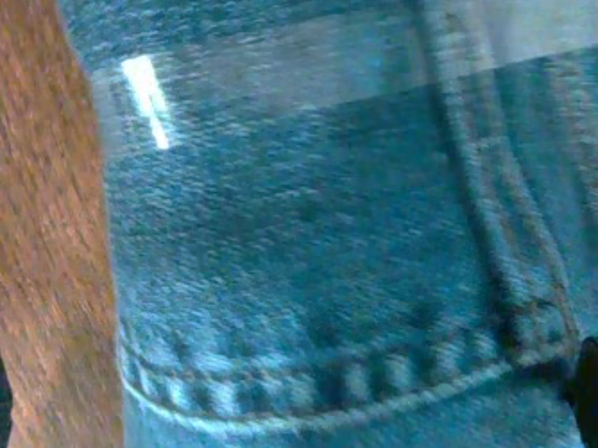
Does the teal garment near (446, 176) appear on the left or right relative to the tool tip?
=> right
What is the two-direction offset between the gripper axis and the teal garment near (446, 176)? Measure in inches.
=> right by 1.0 inches / up by 1.2 inches
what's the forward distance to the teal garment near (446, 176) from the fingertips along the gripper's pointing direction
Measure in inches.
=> roughly 0.4 inches
